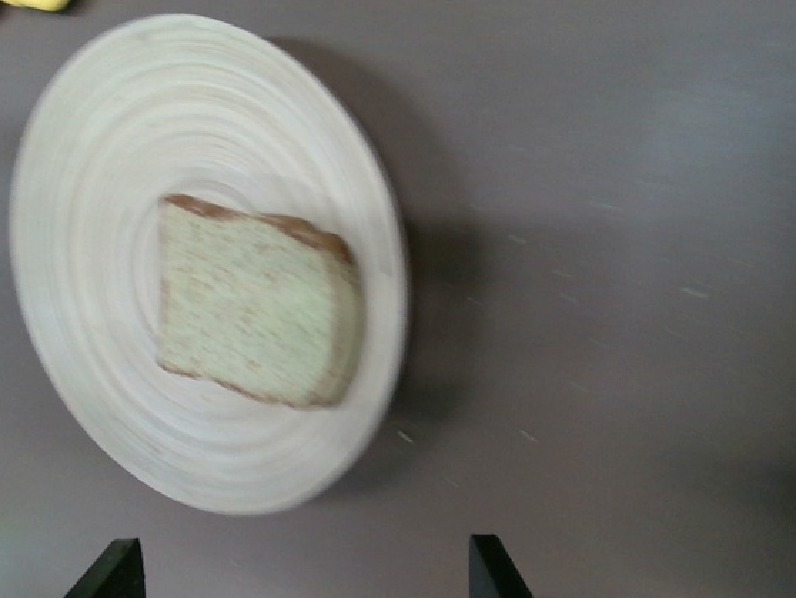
Query: Hey, is the plate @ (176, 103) within 21 cm of your fingertips right now? True or false?
Result: False.
